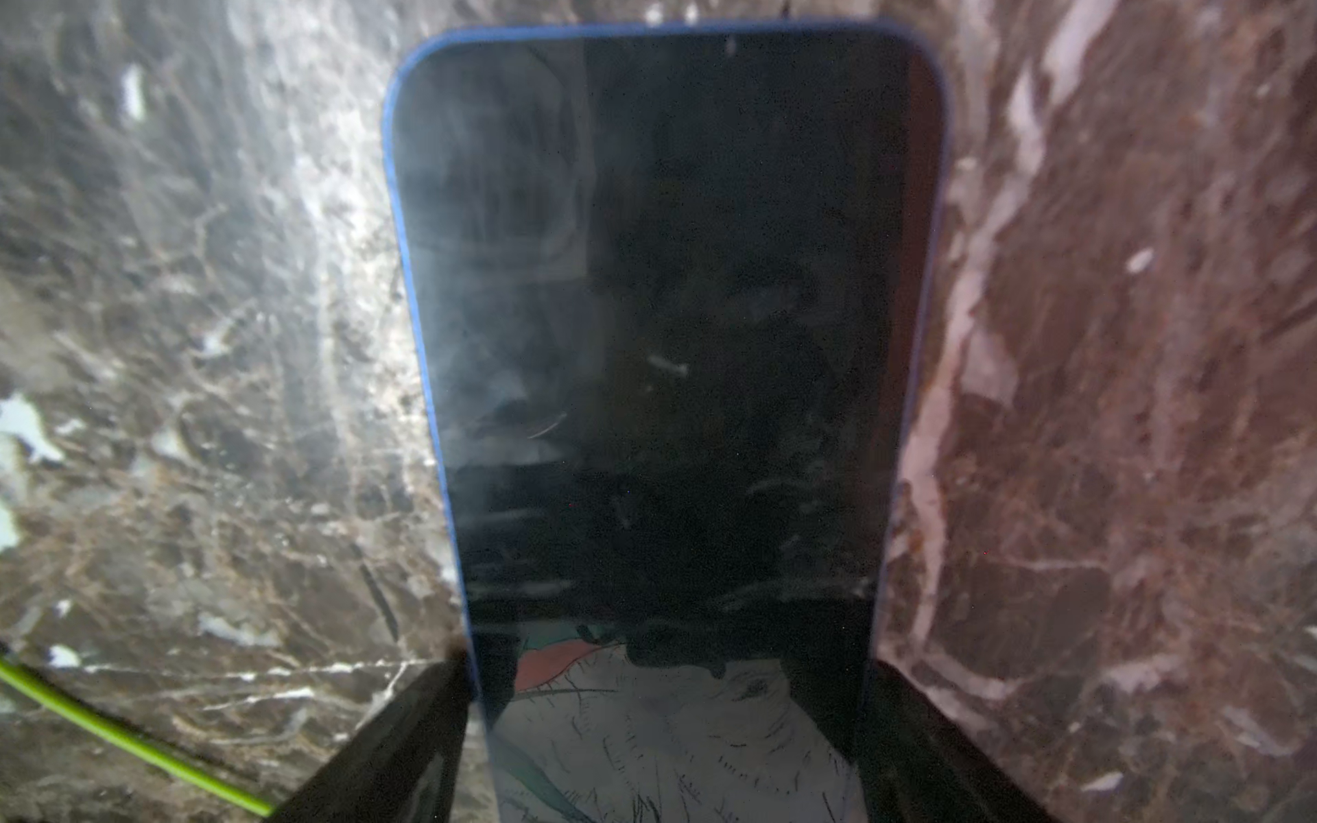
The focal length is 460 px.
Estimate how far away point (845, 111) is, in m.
0.061
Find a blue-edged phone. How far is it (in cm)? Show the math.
Pixel: (663, 320)
Endpoints: (431, 422), (901, 422)
Size in the image = 901 − 431 = 470 px
Physical size ≈ 7.8 cm
Distance = focal length × physical size ÷ size in the image = 460 × 7.8 ÷ 470 = 7.6 cm
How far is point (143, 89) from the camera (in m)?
0.062
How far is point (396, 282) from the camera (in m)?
0.070
